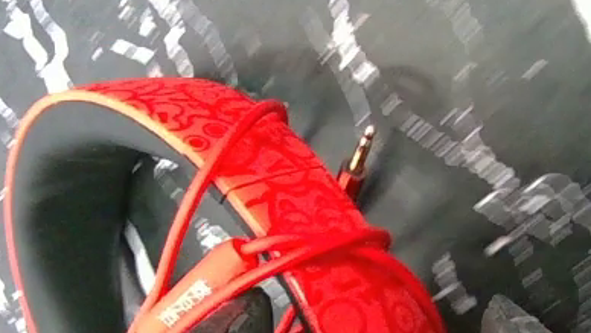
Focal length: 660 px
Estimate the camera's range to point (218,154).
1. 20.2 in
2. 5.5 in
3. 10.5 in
2.
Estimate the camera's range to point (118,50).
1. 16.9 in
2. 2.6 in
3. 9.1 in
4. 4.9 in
3.
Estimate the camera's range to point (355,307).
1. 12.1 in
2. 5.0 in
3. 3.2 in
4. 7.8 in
2.
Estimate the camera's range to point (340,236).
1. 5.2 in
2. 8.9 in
1.
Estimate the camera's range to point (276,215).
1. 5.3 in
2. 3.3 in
1.
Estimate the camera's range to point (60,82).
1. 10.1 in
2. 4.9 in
1.
